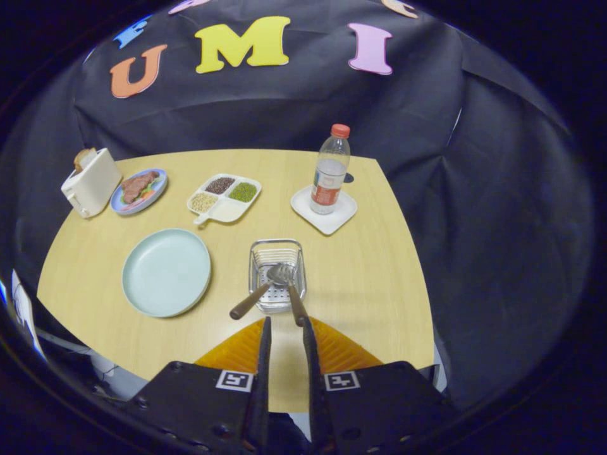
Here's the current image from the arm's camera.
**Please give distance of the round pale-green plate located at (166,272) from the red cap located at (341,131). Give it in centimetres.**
About 43.4 centimetres.

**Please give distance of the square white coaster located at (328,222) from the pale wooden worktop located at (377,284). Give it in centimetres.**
About 18.4 centimetres.

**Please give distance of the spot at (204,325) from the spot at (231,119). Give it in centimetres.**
About 72.7 centimetres.

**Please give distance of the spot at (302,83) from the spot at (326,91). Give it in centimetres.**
About 8.7 centimetres.

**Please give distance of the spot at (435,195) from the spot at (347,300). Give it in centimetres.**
About 74.9 centimetres.

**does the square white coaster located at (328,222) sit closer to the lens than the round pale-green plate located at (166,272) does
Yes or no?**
no

